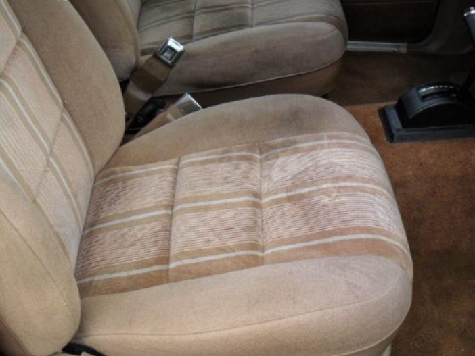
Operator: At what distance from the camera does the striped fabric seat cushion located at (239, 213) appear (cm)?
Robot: Around 142.6 cm.
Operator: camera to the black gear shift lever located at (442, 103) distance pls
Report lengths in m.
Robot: About 1.926 m from the camera.
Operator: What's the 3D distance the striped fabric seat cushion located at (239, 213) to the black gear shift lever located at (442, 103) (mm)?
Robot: Close to 682 mm.
